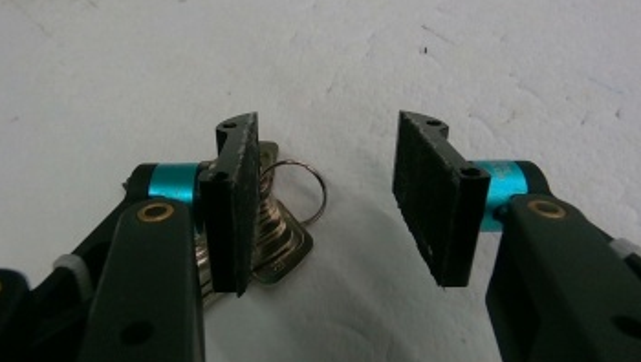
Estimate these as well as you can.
[request] In this picture, how far from the camera is the spot at pixel 196,41?
A. 15.1 cm
B. 28.0 cm
[reply] A.
[request] In this picture, how far from the camera is the keys at 275,223?
A. 7.3 cm
B. 17.6 cm
C. 4.7 cm
D. 11.3 cm
[reply] D.
[request] In this picture, how far from the camera is the spot at pixel 570,31?
A. 13.7 cm
B. 25.7 cm
C. 48.3 cm
D. 90.6 cm
[reply] A.
